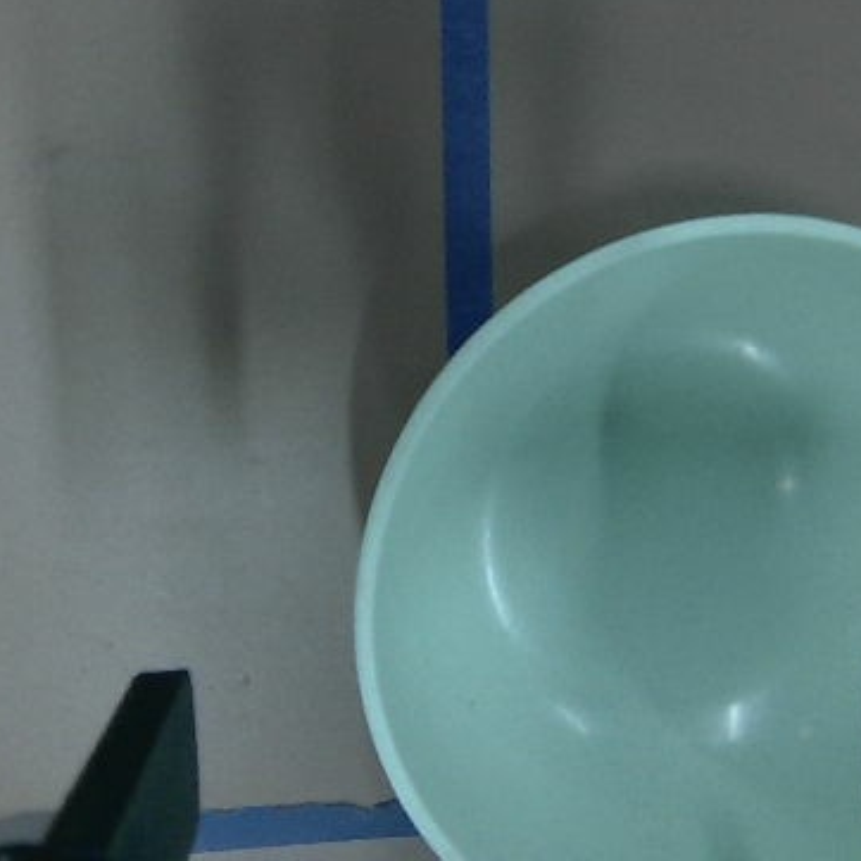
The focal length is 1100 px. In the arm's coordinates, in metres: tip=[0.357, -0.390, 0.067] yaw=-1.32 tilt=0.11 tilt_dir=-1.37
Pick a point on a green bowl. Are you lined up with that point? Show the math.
Green bowl: at (752, 457)
Going straight down, the gripper lands at: (471, 558)
Offset right in the picture ≈ 0.059 m
Offset up in the picture ≈ 0.017 m
Picture right, in the arm's axes = (cos(yaw), sin(yaw)) = (cos(-1.32), sin(-1.32)) = (0.248, -0.969)
Picture up, in the arm's axes = (-sin(yaw), cos(yaw)) = (0.969, 0.248)
Move = offset right × picture right + offset up × picture up = 0.059 × (0.248, -0.969) + 0.017 × (0.969, 0.248) = (0.031, -0.053) m
New position = tip + move = (0.357, -0.390) + (0.031, -0.053) = (0.388, -0.443) m
Distance to move = √(0.031² + (-0.053)²) = 0.061 m
Lined up (within 0.02 m)? 0.061 ≥ 0.02, so no
